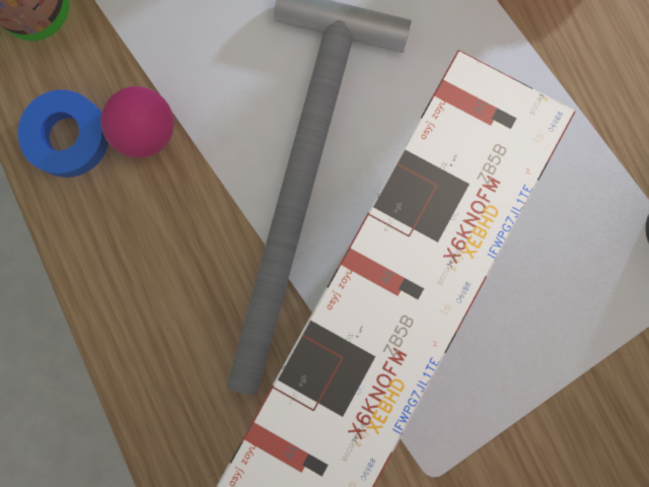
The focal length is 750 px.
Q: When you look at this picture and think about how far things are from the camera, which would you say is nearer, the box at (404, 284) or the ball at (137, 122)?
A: Going with the box.
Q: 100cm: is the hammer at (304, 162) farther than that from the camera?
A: no
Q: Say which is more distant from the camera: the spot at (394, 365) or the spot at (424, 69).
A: the spot at (424, 69)
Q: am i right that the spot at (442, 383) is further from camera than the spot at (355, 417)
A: yes
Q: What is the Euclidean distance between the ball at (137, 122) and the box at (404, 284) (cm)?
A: Around 34.7cm, point to point.
